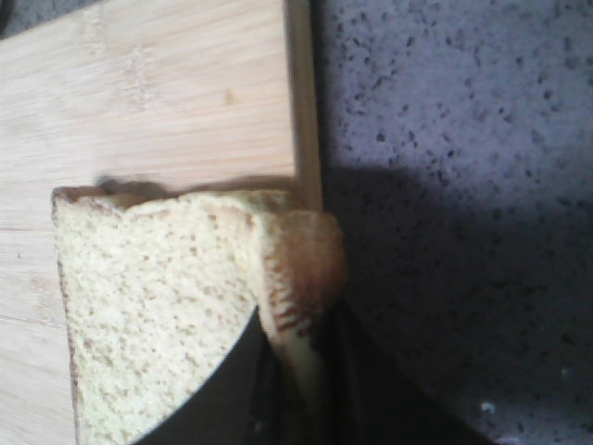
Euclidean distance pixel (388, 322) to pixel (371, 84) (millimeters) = 74
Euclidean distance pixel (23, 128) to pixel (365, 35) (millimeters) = 158
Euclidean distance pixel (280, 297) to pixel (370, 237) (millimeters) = 61
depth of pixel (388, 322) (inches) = 5.7
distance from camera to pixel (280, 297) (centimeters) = 9.1
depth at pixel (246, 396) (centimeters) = 7.4
